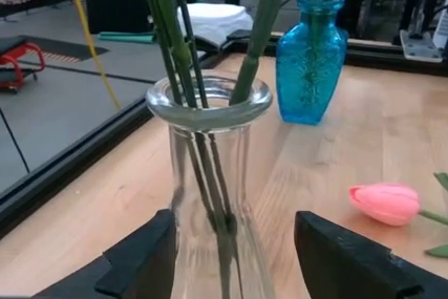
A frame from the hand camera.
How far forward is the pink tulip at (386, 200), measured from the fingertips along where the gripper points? 12 centimetres
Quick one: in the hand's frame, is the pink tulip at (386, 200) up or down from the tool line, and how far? Down 4 centimetres
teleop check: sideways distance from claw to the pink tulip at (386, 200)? Right 12 centimetres
